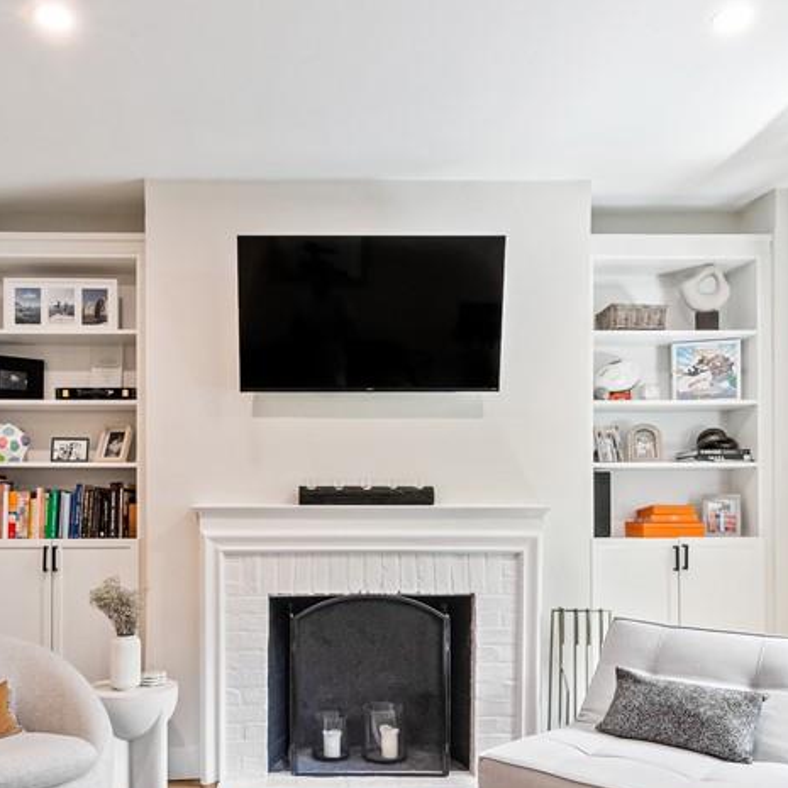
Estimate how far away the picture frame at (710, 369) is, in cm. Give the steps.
Opposite edges: (669, 369), (743, 369)
Actual span ≈ 34.2 cm
Apparent span = 743 - 669 = 74 px
Focal length ≈ 840 px
Depth = focal length · actual span / apparent span = 840 · 34.2 / 74 = 388.2 cm
